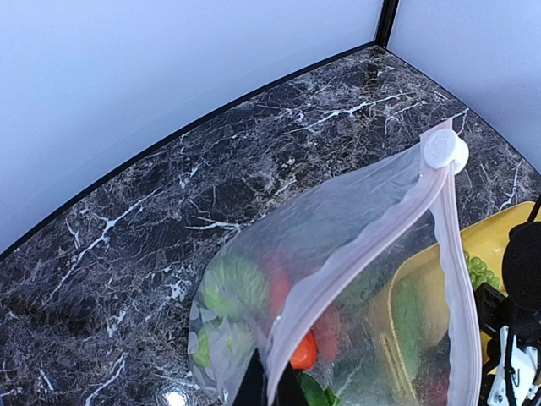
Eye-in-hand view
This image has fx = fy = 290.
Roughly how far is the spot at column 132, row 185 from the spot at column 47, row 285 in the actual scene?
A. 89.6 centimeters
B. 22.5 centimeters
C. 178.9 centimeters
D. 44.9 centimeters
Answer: B. 22.5 centimeters
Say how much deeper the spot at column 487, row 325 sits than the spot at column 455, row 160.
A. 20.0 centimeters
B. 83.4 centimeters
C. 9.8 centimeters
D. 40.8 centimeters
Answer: C. 9.8 centimeters
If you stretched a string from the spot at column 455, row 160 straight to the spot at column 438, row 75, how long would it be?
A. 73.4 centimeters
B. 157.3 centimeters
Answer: A. 73.4 centimeters
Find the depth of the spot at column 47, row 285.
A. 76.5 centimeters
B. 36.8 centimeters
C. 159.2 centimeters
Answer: B. 36.8 centimeters
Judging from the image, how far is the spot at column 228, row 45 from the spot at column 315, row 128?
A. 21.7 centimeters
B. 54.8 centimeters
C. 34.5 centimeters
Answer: A. 21.7 centimeters
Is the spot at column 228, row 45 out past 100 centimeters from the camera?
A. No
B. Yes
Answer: A. No
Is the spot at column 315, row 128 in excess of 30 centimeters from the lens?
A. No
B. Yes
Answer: B. Yes
